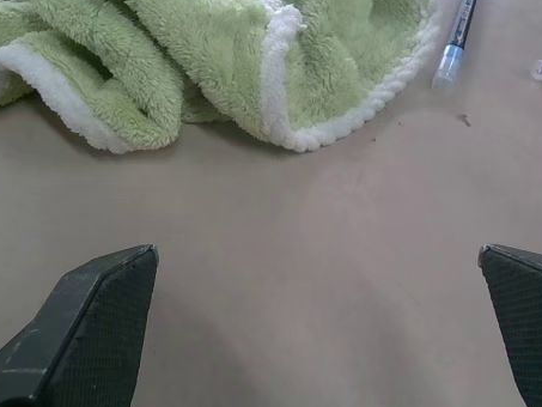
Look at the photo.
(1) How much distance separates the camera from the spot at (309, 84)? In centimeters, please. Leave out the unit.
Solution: 19.3
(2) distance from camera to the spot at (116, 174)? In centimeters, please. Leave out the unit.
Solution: 15.8
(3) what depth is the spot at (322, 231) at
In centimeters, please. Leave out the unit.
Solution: 15.8
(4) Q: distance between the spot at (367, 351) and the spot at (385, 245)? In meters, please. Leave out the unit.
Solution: 0.040
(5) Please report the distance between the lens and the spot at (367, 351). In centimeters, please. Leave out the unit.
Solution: 13.2
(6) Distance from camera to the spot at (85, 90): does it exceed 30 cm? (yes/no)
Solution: No
